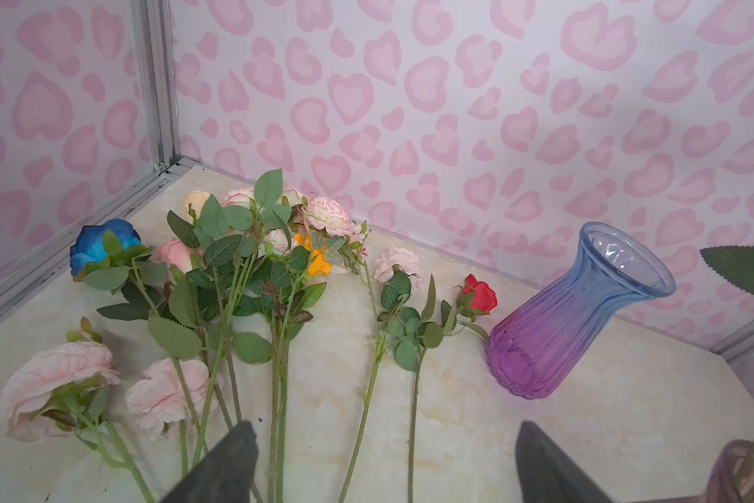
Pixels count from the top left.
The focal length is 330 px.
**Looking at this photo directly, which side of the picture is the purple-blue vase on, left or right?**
right

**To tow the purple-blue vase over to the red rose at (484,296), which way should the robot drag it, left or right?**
left

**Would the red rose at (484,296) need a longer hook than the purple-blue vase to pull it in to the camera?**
yes

